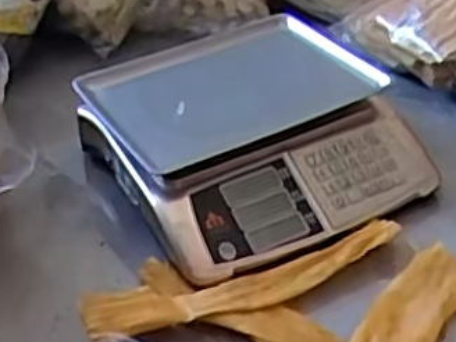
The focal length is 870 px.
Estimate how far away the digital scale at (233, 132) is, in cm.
106.8
